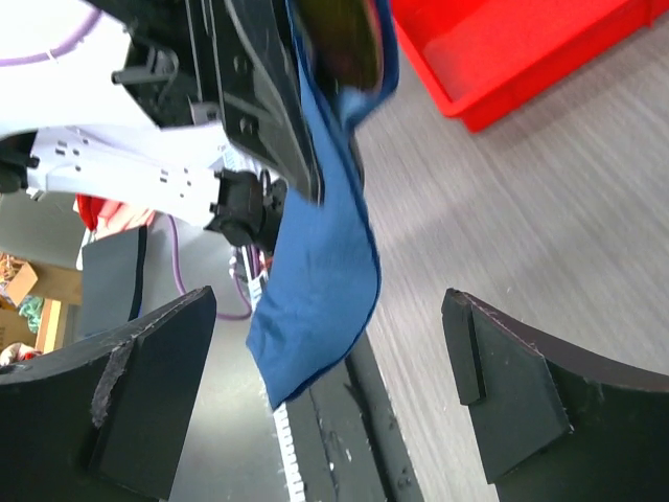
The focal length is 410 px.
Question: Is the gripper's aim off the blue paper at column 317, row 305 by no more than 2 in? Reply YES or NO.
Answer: YES.

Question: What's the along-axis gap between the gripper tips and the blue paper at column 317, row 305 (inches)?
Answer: 0.8

